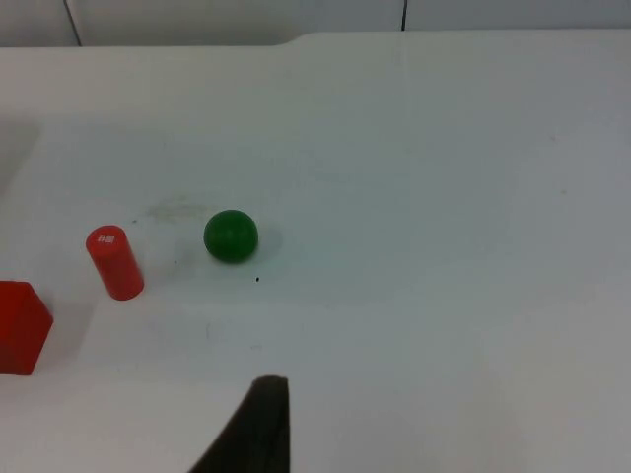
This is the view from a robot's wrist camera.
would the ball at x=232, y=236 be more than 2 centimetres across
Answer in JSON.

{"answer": true}

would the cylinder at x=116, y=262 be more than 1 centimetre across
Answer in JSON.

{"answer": true}

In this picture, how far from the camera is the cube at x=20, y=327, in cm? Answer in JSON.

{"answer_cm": 41.5}

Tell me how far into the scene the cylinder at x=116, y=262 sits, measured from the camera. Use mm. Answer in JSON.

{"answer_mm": 439}

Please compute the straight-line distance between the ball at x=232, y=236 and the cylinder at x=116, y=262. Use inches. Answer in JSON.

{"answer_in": 3.5}

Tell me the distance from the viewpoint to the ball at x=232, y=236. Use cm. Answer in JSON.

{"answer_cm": 47.3}

